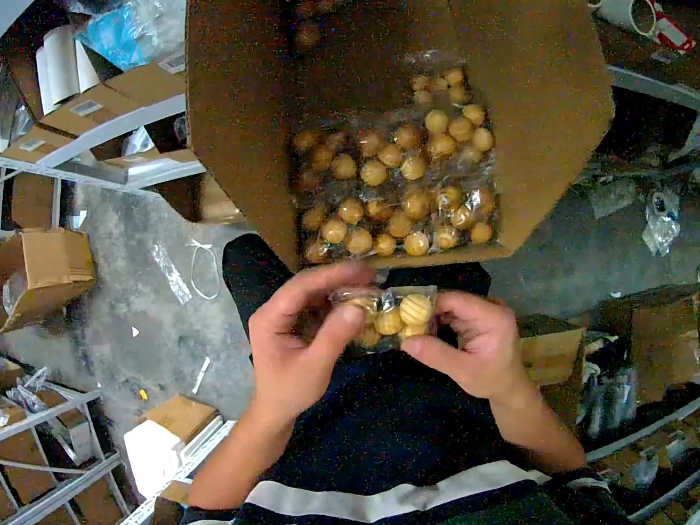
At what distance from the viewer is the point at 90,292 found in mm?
1061

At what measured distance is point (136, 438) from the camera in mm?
781

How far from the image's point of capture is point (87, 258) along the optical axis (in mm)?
1093

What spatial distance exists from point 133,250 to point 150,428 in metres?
0.68

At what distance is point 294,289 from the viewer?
0.718 feet

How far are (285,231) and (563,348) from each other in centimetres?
82.2

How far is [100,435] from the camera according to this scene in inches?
42.48

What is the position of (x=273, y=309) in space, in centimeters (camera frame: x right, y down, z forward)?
(-5.2, 3.2, 21.7)

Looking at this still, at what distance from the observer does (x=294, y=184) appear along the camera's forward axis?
0.30 m

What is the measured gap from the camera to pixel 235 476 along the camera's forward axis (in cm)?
26.0

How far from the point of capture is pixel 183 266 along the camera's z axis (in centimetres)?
110.7

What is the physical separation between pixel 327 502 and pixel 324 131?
0.35 m

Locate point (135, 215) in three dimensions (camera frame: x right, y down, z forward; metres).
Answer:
(-0.858, -0.186, 1.103)

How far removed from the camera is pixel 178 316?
3.551 ft

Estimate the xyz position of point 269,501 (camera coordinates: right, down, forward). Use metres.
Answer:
(-0.075, 0.224, 0.240)
